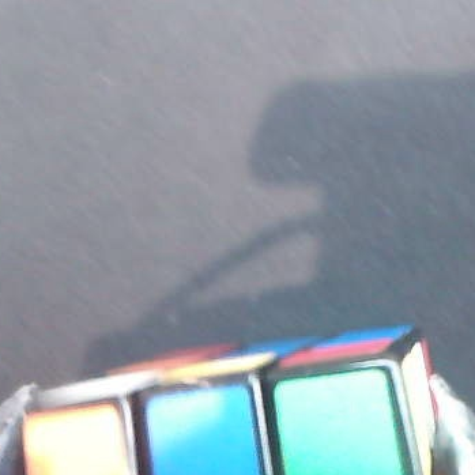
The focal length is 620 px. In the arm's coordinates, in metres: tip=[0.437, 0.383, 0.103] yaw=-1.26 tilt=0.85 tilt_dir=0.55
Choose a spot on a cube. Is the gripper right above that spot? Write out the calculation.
Cube: pixel (349, 413)
Spot straight below the gripper: (234, 390)
Gap right in the image ≈ 0.020 m
Gap up in the image ≈ -0.001 m
Image right, in the arm's axes = (cos(yaw), sin(yaw)) = (cos(-1.26), sin(-1.26)) = (0.306, -0.952)
Image up, in the arm's axes = (-sin(yaw), cos(yaw)) = (0.952, 0.306)
Move = gap right × image right + gap up × image up = 0.020 × (0.306, -0.952) + (-0.001) × (0.952, 0.306) = (0.005, -0.019) m
New position = tip + move = (0.437, 0.383) + (0.005, -0.019) = (0.442, 0.364) m
Distance to move = √(0.005² + (-0.019)²) = 0.01965 m
Lined up (within 0.02 m)? 0.01965 < 0.02, so yes
